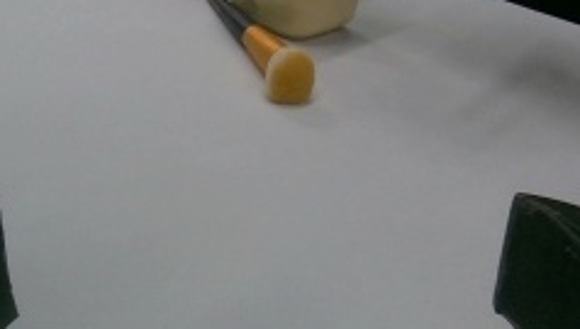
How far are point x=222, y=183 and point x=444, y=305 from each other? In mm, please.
~103mm
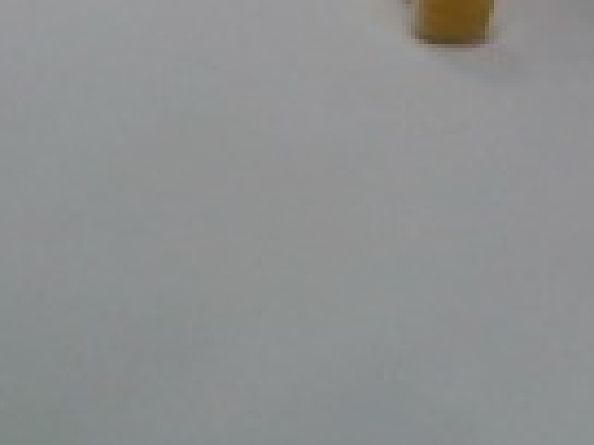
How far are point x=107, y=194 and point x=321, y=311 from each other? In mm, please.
~65mm
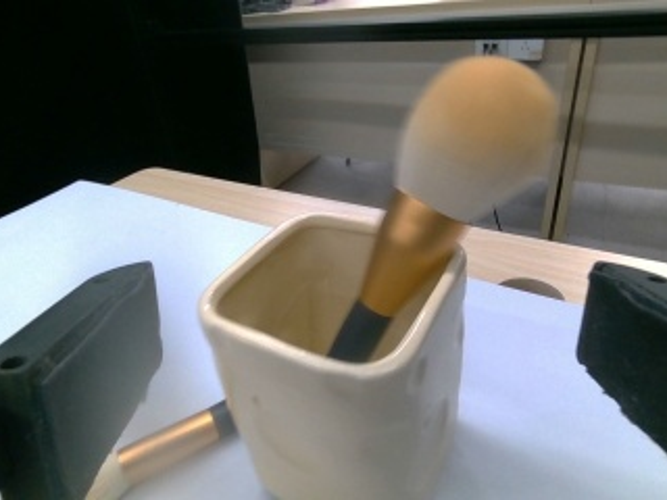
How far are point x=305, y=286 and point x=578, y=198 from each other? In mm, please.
~1478mm
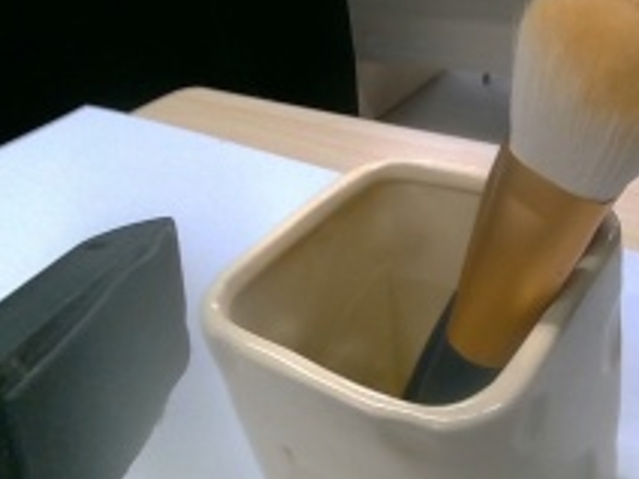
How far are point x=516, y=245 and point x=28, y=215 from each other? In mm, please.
~410mm
